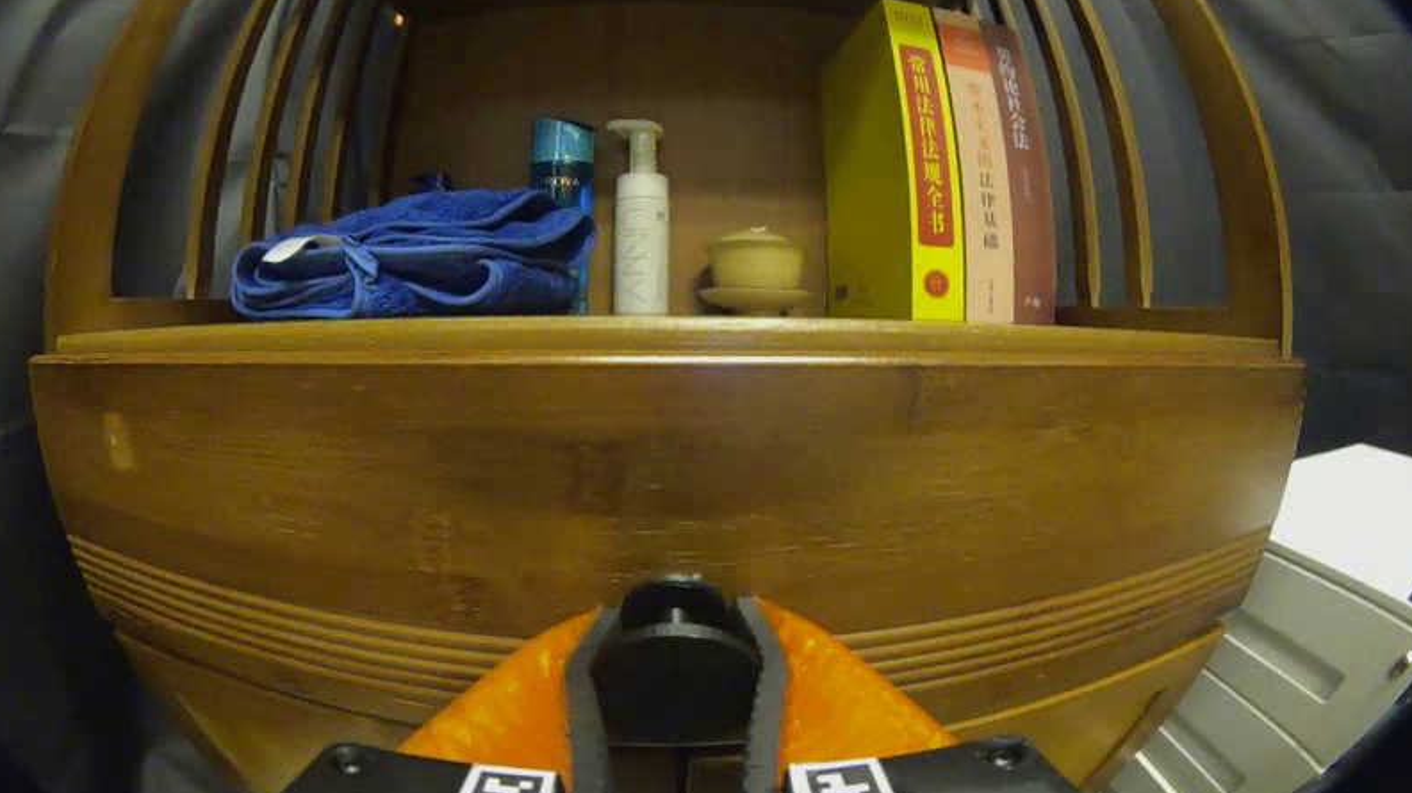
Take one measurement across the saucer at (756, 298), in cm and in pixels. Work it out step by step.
True size ≈ 7.6 cm
Edge pixels: (704, 299), (801, 301)
Size in pixels = √((801 − 704)² + (301 − 299)²) = 97 px
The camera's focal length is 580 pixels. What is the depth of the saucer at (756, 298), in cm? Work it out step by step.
Depth = focal length × true size ÷ size in pixels = 580 × 7.6 ÷ 97 = 45.4 cm
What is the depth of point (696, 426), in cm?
13.8
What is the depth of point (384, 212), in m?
0.283
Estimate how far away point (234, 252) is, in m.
0.292
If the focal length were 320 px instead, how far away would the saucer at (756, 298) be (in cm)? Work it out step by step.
Depth = focal length × true size ÷ size in pixels = 320 × 7.6 ÷ 97 = 25.1 cm
